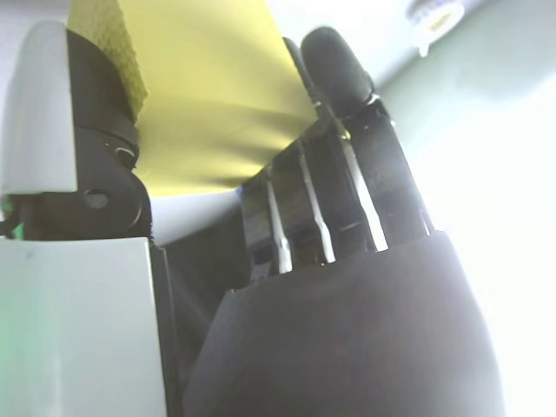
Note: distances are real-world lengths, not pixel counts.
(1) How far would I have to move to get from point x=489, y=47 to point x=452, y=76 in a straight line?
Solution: Straight line: 4 centimeters.
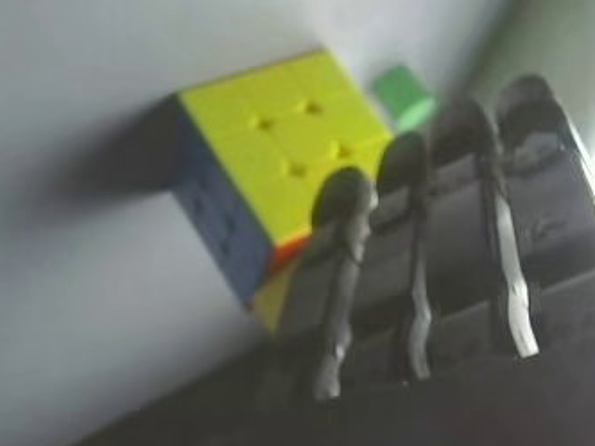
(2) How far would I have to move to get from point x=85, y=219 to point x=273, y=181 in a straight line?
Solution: Straight line: 12 centimeters.
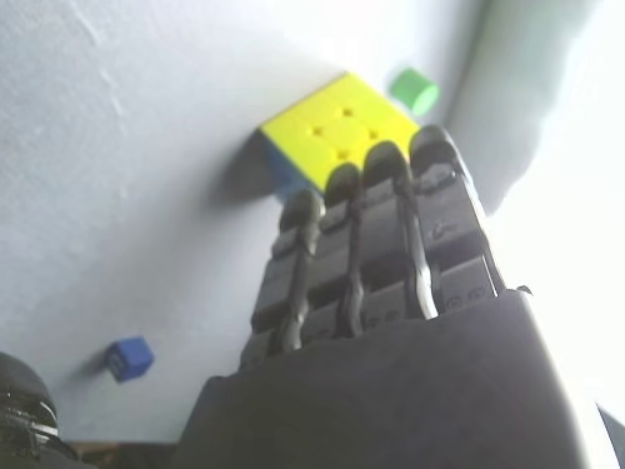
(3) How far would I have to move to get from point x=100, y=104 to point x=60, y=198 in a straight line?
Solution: Straight line: 6 centimeters.
